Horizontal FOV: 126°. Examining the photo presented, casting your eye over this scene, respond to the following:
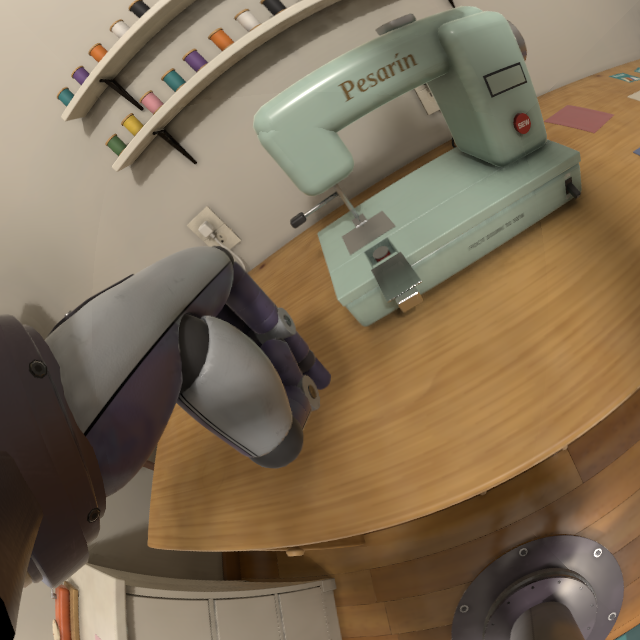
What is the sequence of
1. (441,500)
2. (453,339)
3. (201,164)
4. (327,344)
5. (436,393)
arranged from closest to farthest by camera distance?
(441,500) → (436,393) → (453,339) → (327,344) → (201,164)

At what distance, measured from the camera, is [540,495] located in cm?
59.6

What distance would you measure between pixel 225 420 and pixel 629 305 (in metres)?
0.350

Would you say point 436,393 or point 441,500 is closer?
point 441,500

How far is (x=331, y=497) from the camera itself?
263 millimetres

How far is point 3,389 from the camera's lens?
0.079 feet

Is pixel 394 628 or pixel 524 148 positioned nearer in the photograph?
pixel 524 148

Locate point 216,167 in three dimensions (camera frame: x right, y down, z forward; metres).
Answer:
(-0.223, -0.328, 0.539)

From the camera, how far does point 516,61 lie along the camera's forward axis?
0.181 metres

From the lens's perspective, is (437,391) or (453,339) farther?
(453,339)

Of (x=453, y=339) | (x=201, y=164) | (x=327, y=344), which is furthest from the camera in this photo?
(x=201, y=164)

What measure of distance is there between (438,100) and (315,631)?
4.354 feet

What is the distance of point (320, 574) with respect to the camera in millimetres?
822

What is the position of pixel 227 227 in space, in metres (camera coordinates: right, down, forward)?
(-0.216, -0.216, 0.632)

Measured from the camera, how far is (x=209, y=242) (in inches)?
25.54

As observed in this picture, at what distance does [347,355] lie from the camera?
36.8cm

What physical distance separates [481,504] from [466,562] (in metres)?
0.203

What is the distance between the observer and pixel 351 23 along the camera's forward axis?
35.8 cm

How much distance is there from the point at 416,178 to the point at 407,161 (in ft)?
0.841

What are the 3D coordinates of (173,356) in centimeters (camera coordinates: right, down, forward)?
(-3.7, 0.9, 6.7)

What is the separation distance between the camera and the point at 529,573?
1.439ft

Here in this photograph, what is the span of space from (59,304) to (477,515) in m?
1.506

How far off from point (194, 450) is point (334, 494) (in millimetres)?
294
